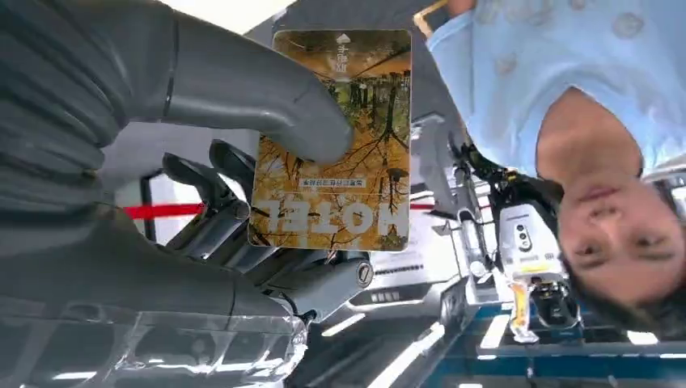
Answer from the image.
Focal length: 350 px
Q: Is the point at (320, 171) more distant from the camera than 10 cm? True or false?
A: true
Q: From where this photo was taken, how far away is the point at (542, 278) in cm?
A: 165 cm
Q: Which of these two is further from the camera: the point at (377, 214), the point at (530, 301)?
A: the point at (530, 301)
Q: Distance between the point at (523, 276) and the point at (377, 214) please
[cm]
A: 182 cm
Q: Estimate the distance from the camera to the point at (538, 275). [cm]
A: 165 cm
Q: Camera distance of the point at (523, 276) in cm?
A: 168 cm
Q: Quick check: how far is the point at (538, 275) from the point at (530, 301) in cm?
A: 14 cm
